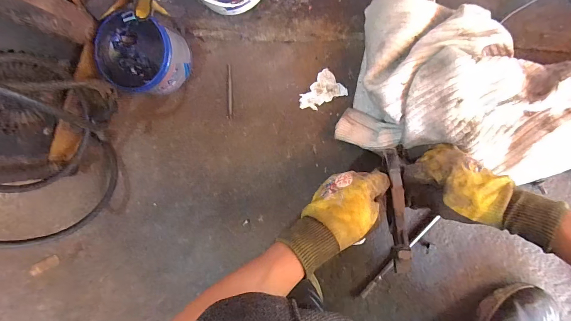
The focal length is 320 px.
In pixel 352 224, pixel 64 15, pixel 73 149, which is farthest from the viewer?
pixel 73 149

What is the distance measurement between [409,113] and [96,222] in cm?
58.2

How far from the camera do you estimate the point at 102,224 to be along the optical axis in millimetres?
595

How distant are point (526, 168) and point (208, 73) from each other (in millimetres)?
554

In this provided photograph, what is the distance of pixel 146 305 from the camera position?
1.941ft

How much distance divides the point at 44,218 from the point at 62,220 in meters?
0.04

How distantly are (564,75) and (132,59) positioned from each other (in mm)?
620

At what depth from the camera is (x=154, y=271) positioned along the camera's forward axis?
0.59 m

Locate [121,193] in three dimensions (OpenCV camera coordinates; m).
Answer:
(-0.312, 0.063, 0.600)

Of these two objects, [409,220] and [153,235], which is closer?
[409,220]

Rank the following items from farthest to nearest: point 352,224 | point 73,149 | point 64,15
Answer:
point 73,149
point 64,15
point 352,224

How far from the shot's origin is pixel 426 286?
0.54m

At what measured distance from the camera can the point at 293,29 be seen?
0.55 metres

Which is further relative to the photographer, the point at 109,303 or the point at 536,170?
the point at 109,303

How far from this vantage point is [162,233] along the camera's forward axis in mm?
591

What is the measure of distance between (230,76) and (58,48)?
0.26 metres

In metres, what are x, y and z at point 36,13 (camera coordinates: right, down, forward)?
(-0.338, -0.200, 0.428)

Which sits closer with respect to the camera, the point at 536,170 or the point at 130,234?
the point at 536,170

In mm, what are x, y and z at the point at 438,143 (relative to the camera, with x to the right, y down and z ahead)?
(220, -25, 453)

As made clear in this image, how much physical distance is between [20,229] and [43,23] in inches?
17.28

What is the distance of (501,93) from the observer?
416 millimetres

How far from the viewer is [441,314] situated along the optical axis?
0.54 metres

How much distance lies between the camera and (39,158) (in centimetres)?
50.4
